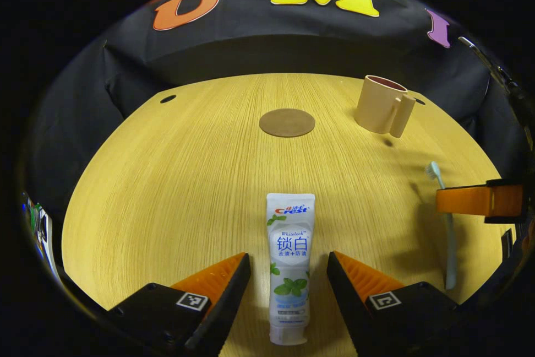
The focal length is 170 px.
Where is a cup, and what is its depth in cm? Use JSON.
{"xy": [381, 105], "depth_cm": 20.2}
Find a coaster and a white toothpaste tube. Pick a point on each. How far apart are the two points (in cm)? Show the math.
Coaster: at (287, 122), depth ≈ 24.4 cm
White toothpaste tube: at (290, 260), depth ≈ 11.5 cm
Offset across the image ≈ 16.7 cm
Depth offset = 24.4 - 11.5 = 12.9 cm
Total distance = √(offset across the image² + depth offset²) = √(16.7² + 12.9²) = 21.1 cm
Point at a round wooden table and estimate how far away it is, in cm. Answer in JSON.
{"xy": [172, 194], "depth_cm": 16.4}
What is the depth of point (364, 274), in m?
0.097
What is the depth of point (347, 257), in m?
0.121
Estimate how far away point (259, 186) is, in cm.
17.6
